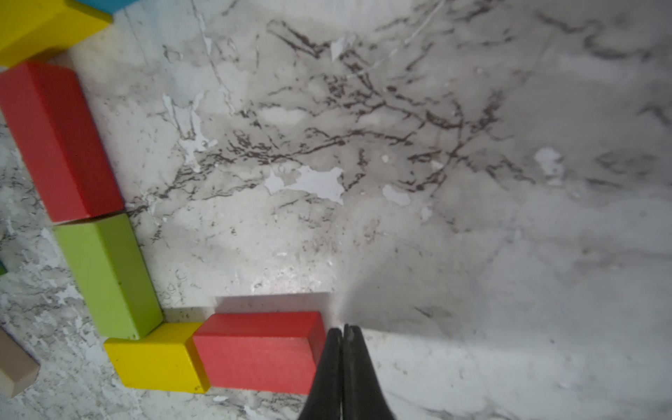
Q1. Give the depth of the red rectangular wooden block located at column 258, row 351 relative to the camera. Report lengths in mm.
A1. approximately 104 millimetres

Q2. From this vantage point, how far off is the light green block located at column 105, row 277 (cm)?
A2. approximately 11.3 centimetres

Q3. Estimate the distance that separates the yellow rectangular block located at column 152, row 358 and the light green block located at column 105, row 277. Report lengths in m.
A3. approximately 0.045 metres

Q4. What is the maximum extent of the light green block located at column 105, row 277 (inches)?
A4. approximately 2.4 inches

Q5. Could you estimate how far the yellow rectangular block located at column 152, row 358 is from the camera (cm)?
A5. approximately 12.2 centimetres

